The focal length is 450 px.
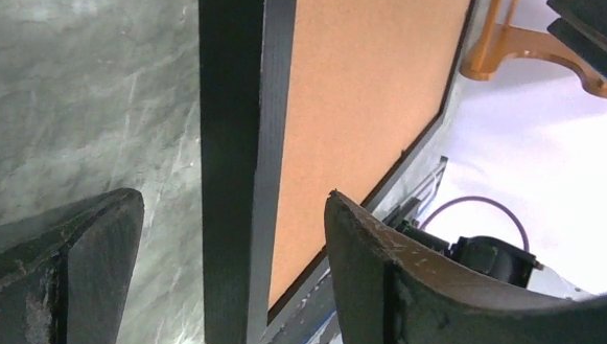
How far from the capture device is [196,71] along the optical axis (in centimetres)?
15.1

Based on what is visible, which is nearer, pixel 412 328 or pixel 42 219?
pixel 412 328

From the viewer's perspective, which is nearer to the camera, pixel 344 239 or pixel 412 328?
pixel 412 328

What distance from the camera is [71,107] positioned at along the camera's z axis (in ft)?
0.367

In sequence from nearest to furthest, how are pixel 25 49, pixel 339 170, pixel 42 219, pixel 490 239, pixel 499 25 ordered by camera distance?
pixel 25 49 < pixel 42 219 < pixel 339 170 < pixel 490 239 < pixel 499 25

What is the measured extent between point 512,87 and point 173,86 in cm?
71.1

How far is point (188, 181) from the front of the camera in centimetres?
17.2

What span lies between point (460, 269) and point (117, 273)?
0.285 feet

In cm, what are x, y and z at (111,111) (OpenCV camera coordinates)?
(-5.6, -1.7, 12.4)

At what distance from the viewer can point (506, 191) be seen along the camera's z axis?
792mm

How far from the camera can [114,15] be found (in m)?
0.113

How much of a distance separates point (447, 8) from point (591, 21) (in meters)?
0.107

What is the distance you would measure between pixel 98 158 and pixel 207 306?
4.61 inches

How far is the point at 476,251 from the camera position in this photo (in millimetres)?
526

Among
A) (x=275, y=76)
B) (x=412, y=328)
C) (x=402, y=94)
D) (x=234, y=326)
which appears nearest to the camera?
(x=412, y=328)

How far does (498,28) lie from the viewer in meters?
0.674

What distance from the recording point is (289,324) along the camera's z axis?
0.353 m

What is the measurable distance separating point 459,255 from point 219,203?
428 mm

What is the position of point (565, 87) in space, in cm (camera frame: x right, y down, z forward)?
(38.6, -12.7, 71.0)

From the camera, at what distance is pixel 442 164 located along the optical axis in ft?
2.637

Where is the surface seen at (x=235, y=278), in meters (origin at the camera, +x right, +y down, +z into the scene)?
(-0.030, 0.046, 0.197)

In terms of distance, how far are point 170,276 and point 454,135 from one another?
701 millimetres

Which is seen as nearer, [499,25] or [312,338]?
[312,338]
